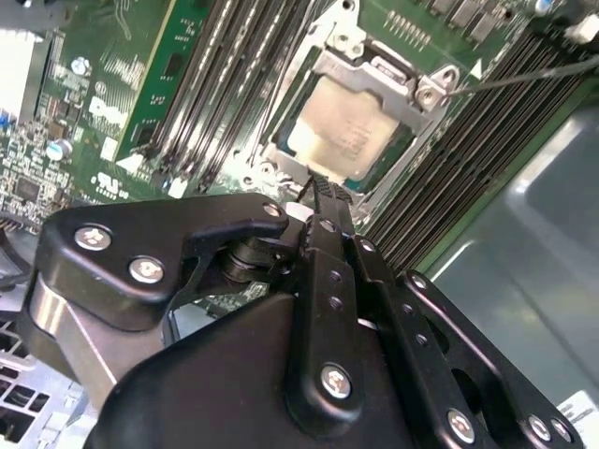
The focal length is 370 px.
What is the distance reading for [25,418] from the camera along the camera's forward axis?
7.81 inches

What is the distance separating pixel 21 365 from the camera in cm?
21.8

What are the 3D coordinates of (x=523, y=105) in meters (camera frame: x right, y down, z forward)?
(0.107, -0.056, 0.174)

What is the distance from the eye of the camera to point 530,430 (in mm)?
77

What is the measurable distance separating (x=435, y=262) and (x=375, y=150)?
0.268 ft

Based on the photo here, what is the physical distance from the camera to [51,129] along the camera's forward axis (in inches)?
7.12

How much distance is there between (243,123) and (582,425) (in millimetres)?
175

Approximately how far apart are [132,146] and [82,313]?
11.4 centimetres

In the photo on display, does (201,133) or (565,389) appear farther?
(201,133)

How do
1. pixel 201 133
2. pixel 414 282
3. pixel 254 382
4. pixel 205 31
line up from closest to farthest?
1. pixel 254 382
2. pixel 414 282
3. pixel 205 31
4. pixel 201 133

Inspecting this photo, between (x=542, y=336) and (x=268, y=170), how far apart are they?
0.14 metres

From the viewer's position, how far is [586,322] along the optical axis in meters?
0.13

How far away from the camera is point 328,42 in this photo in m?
0.16

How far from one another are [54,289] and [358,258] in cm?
8.3

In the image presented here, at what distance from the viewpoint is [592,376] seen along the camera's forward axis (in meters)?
0.12

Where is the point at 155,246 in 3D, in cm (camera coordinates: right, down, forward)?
(-2.9, 0.5, 7.5)

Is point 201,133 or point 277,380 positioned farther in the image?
point 201,133

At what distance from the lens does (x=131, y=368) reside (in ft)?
0.20

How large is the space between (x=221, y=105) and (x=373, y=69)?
0.236 feet

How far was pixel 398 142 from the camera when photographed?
180mm

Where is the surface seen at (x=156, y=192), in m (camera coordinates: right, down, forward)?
(-0.076, -0.017, 0.201)

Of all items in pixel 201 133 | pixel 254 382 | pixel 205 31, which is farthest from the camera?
pixel 201 133

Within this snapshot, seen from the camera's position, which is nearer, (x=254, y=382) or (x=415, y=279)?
(x=254, y=382)
